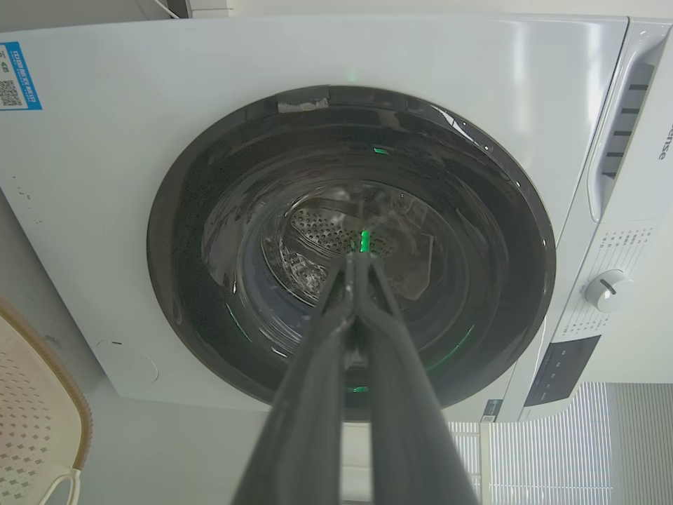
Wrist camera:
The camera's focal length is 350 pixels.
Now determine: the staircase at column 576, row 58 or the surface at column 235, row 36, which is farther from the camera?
I can't answer that: there isn't a staircase in the photo.

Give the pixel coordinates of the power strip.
There isn't a power strip in this view.

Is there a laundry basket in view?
yes

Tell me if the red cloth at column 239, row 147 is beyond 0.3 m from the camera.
I can't spot any red cloth.

